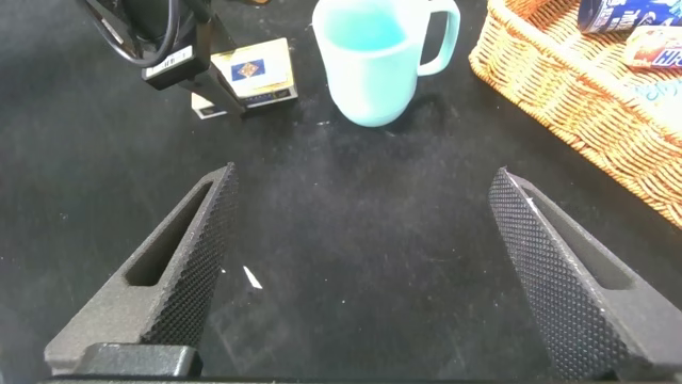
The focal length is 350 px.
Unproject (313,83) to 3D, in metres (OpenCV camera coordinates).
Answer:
(-0.025, -0.109, 0.339)

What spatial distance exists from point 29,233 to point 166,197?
0.421 ft

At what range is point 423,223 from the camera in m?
0.274

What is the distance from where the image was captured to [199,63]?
0.259 metres

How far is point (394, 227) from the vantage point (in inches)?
10.82

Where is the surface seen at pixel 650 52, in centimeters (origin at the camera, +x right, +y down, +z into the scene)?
(25.7, -11.8, 28.3)

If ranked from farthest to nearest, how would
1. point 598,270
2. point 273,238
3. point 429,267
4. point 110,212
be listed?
point 110,212
point 273,238
point 429,267
point 598,270

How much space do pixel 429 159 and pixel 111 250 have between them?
0.281 metres

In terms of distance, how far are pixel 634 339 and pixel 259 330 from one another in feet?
0.774

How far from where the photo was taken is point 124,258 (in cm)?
28.5

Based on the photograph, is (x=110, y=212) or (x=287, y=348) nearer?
(x=287, y=348)

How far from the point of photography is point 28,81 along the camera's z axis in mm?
379

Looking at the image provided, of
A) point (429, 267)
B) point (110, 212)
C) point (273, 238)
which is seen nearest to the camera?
point (429, 267)

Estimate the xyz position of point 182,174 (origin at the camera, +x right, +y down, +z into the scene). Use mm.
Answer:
(-142, -19, 314)

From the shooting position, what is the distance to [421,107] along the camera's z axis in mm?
315

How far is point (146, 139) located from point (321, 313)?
23.7cm

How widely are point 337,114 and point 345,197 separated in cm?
8.4

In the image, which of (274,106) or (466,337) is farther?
(274,106)

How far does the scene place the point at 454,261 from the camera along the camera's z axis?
260mm

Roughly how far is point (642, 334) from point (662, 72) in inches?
13.74

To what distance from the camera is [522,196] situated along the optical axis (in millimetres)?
99

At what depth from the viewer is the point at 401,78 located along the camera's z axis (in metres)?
0.257

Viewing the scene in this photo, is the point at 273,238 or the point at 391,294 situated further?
the point at 273,238
